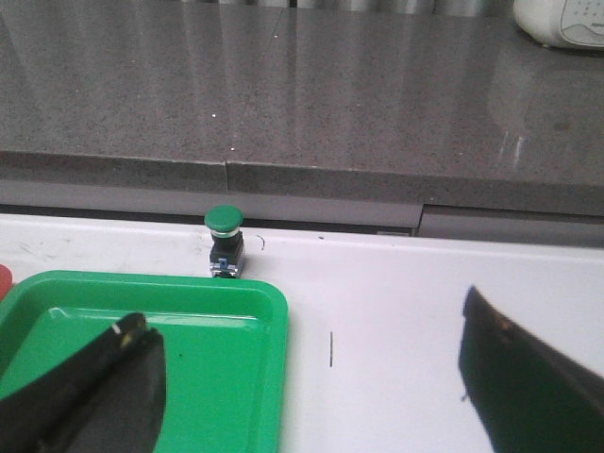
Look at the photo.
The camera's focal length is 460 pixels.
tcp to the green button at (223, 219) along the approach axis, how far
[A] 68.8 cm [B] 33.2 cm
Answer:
B
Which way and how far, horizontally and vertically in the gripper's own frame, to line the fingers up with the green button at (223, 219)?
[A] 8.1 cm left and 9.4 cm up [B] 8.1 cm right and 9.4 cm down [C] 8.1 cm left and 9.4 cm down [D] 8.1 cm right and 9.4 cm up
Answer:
C
